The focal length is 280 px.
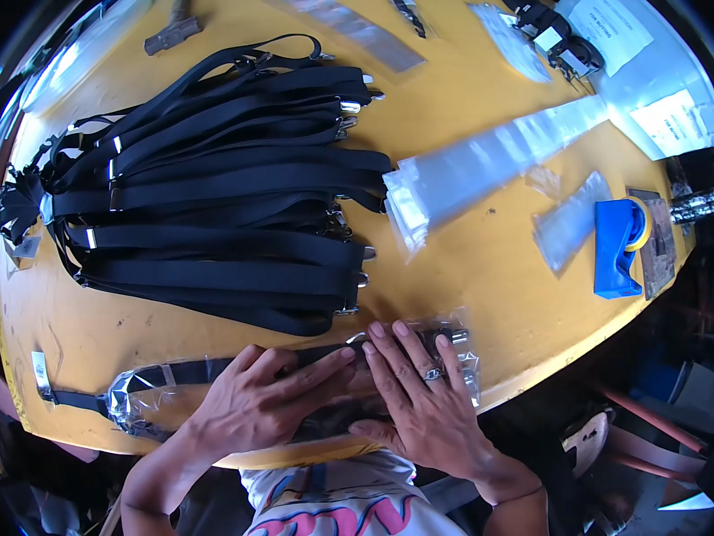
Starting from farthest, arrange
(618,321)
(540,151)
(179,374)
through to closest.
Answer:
(618,321) > (540,151) > (179,374)

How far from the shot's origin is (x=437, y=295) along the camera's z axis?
286mm

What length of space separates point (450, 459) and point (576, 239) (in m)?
0.352

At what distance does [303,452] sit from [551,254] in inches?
16.51

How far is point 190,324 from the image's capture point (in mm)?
251

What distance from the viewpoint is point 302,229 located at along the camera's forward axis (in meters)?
0.258

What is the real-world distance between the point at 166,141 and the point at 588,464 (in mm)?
1607

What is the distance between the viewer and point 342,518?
0.216m

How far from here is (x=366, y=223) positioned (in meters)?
0.284

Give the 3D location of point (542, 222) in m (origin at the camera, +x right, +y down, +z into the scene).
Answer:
(0.252, -0.065, 0.310)

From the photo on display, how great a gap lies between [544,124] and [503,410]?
3.847 feet

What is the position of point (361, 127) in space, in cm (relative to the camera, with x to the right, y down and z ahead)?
(0.5, -16.6, 29.4)

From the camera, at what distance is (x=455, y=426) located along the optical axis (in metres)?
0.225

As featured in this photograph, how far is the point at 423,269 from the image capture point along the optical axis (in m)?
0.287

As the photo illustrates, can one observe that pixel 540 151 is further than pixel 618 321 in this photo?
No

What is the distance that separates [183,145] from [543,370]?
56.9cm

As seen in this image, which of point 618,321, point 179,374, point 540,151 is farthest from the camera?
point 618,321

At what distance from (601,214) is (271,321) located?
0.522 meters

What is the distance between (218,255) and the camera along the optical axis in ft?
0.787

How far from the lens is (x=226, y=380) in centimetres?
21.6

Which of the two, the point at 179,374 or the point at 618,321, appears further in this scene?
the point at 618,321

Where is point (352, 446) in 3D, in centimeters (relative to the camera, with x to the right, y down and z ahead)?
(-0.6, 22.6, 29.5)
